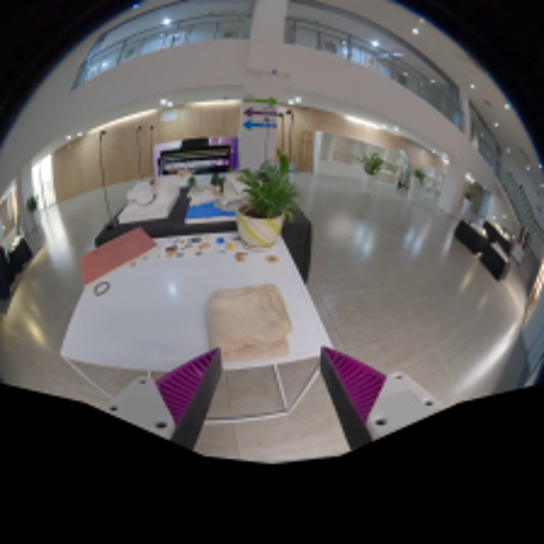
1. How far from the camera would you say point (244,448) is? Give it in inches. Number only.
32.1
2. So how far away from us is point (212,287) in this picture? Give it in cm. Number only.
64.1
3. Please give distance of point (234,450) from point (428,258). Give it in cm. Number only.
334.9
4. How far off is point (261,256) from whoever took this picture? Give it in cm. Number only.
79.2
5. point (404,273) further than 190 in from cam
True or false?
False.
